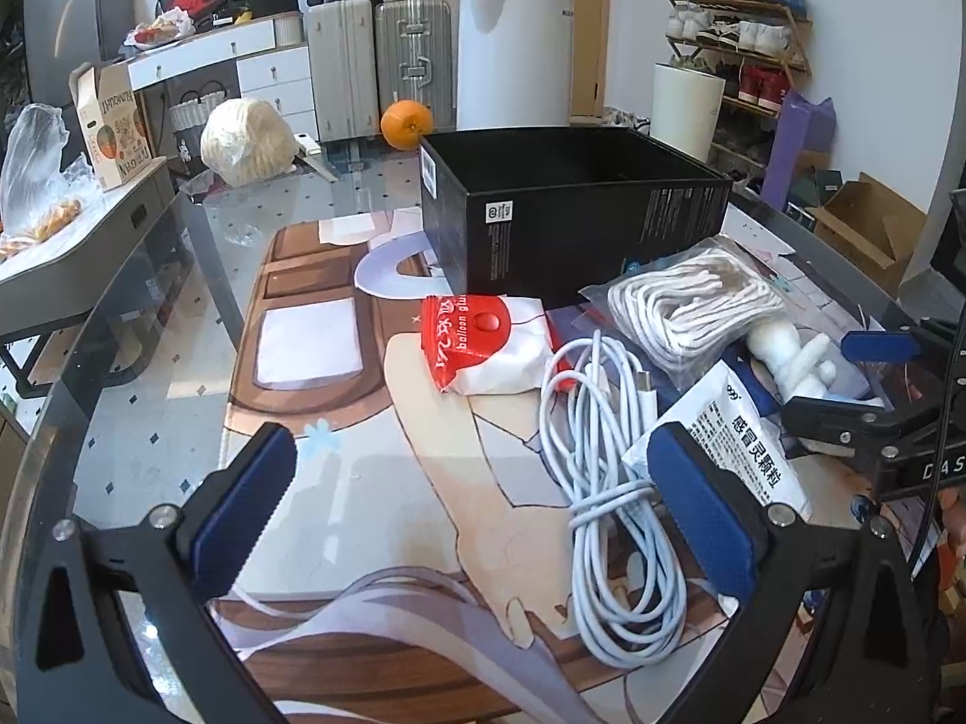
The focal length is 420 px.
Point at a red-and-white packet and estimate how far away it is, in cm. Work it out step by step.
Location: (481, 343)
Edges: (421, 344), (552, 344)
Apparent span = 552 − 421 = 131 px
Real span ≈ 5.7 cm
Distance from the camera = focal length × real span / apparent span = 420 × 5.7 / 131 = 18.3 cm
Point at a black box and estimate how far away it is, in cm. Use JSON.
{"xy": [545, 214], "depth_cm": 19.6}
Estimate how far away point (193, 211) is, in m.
0.37
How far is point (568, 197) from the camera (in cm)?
19.4
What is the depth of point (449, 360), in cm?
17.3
